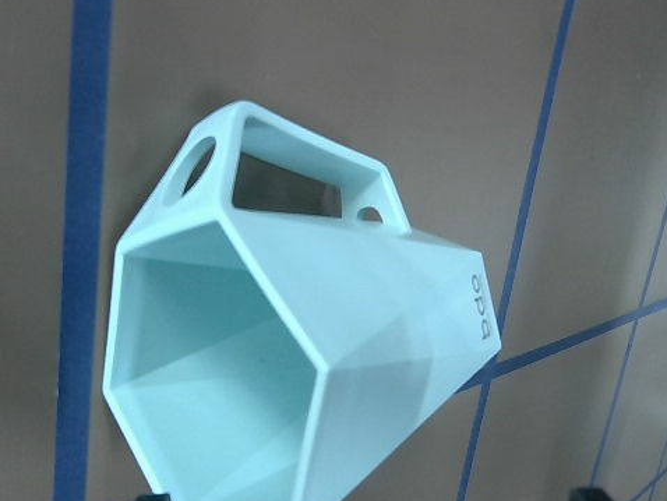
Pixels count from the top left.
[request] From the camera, how far is point (150, 277)?
A: 271 mm
B: 178 mm
[reply] B
[request] In this picture, how far from the camera is point (112, 470)?
A: 191 mm
B: 96 mm
C: 48 mm
[reply] A
[request] How far away from the viewer does point (27, 457) sit?
A: 523 mm
B: 298 mm
C: 170 mm
[reply] C
